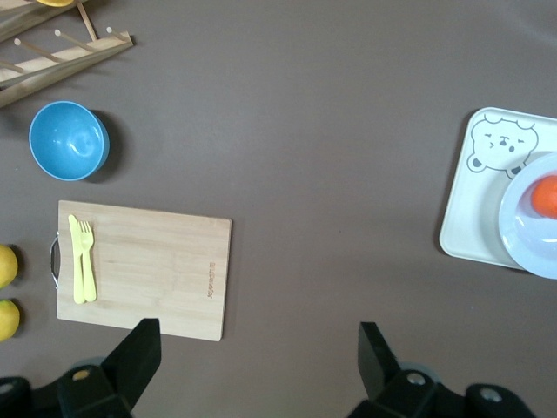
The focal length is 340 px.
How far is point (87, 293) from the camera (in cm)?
64.5
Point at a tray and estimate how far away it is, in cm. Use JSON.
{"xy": [475, 223], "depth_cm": 60.6}
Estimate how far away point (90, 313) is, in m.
0.66
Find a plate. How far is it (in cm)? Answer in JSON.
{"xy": [525, 237], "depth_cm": 60.5}
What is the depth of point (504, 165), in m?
0.59
